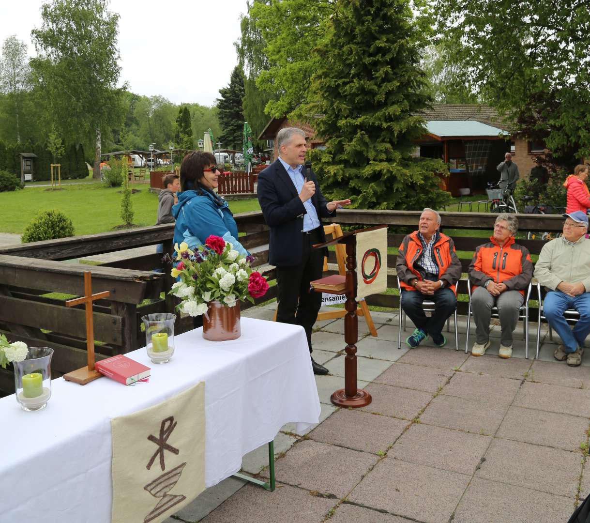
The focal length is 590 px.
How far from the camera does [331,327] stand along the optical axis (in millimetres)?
6309

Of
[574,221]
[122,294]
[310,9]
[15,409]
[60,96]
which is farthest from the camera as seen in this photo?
[60,96]

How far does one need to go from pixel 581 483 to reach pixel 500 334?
2.80m

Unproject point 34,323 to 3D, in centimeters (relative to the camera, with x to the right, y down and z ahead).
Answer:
(-162, 39, 370)

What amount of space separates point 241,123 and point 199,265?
56049 millimetres

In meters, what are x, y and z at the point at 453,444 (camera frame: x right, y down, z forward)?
(0.96, 1.11, 3.60)

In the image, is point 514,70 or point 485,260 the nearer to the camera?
point 485,260

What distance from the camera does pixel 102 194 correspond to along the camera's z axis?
30672 mm

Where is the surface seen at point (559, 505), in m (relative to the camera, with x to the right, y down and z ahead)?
(1.29, 1.19, 2.91)

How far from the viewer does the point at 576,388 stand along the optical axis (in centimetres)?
446

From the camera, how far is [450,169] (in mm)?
26078

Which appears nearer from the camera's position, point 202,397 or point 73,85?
point 202,397

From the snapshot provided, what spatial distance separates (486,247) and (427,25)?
1868cm

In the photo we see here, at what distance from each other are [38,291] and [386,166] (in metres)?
10.6

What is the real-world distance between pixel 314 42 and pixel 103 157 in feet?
129

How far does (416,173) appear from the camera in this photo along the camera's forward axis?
14180 mm

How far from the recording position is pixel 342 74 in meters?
14.5

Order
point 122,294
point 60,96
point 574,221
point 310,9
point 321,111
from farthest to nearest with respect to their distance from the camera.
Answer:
point 60,96, point 310,9, point 321,111, point 574,221, point 122,294

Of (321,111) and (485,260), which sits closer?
(485,260)

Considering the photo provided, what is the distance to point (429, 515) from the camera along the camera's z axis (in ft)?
9.32

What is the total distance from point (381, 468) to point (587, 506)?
1535mm

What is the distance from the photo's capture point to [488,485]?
3107mm

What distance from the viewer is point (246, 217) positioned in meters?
6.50
